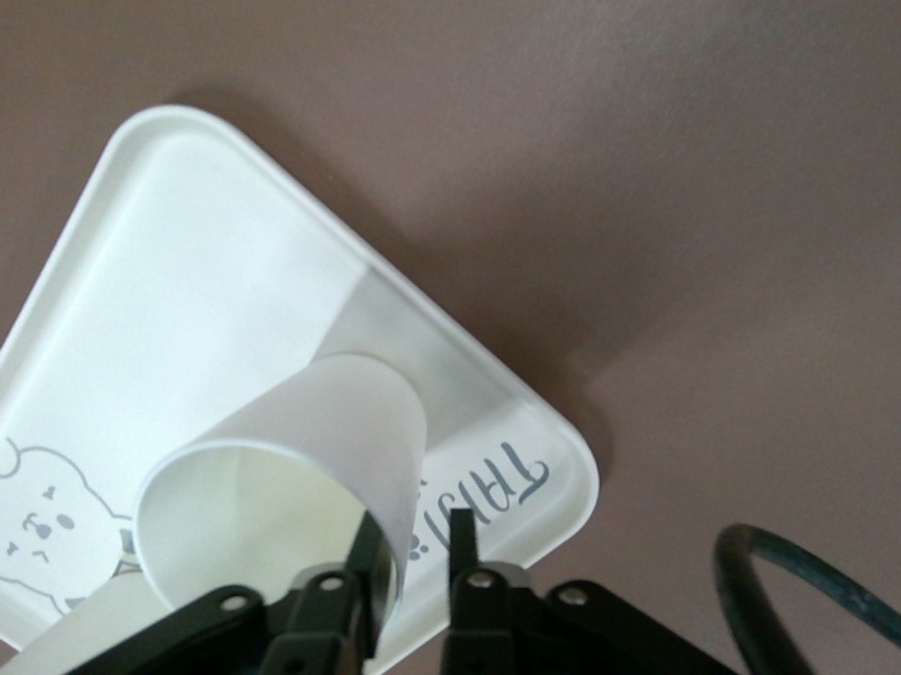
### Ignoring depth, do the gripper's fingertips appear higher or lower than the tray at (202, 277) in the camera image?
lower

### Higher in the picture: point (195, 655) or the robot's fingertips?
the robot's fingertips

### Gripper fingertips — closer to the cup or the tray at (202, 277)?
the cup

